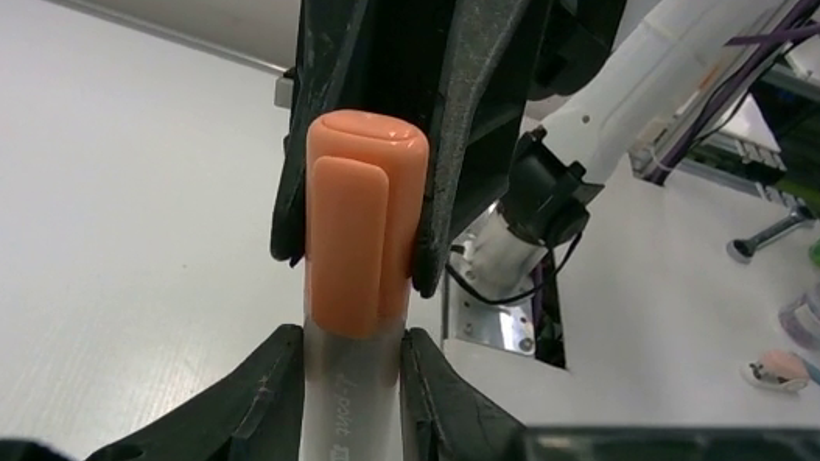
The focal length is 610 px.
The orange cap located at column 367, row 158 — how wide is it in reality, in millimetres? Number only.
21
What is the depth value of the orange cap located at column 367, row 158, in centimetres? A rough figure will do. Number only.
11
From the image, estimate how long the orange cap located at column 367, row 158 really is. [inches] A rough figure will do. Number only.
2
